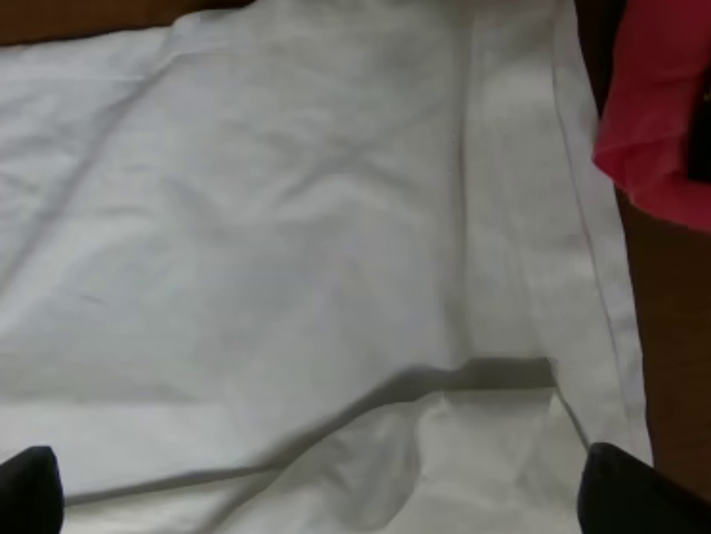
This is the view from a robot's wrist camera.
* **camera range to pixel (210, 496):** 10.3 in.
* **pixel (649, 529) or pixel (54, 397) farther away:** Pixel (54, 397).
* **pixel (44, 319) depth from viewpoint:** 10.3 in.
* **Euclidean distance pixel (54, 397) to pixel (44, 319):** 1.4 in.
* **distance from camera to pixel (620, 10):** 9.0 in.
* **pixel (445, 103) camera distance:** 9.3 in.
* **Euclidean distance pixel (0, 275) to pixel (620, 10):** 10.6 in.
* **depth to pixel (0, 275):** 10.3 in.
